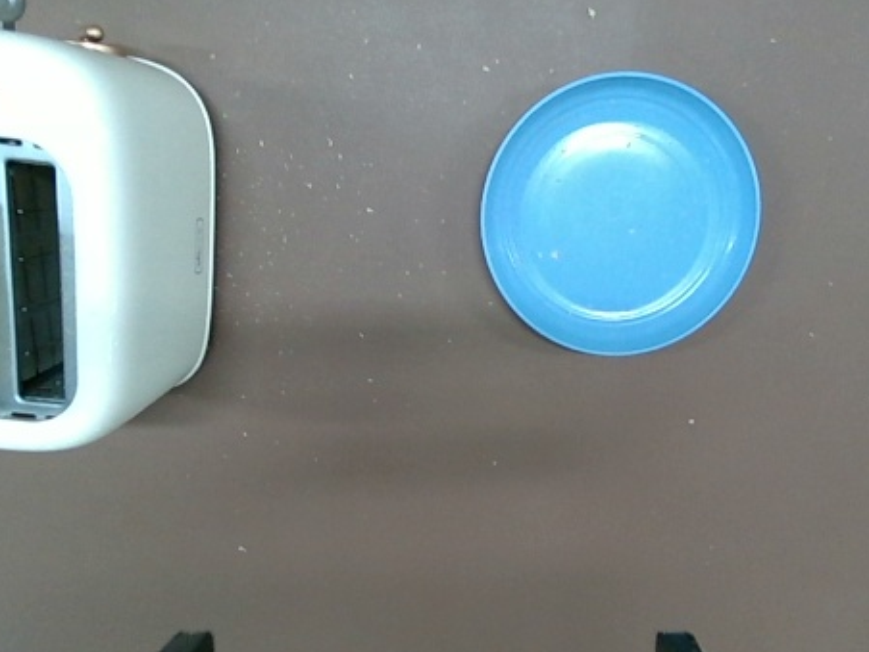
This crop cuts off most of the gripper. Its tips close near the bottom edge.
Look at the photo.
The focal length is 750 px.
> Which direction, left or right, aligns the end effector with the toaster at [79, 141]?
From what I can see, left.
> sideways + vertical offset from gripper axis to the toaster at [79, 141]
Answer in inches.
In the end effector's frame, pointing the fingers straight at the toaster at [79, 141] calls for a shift of 7.6 in to the left and 6.1 in up.
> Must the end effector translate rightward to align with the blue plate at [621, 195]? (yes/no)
Yes
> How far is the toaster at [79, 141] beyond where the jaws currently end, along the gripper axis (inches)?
Roughly 8.6 in ahead of the tips.
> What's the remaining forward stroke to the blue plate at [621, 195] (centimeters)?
Roughly 38.8 cm ahead of the tips.
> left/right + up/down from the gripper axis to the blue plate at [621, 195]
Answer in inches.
It's 4.3 in to the right and 6.0 in up.
